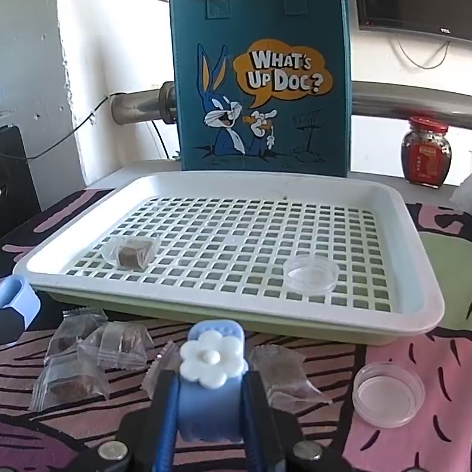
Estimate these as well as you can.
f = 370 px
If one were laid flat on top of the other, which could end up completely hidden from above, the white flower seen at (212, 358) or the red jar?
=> the white flower
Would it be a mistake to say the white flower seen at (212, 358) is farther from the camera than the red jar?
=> yes
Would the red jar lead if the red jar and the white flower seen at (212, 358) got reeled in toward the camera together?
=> no
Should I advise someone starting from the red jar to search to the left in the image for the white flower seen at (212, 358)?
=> yes
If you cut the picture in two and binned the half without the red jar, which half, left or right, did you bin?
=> left
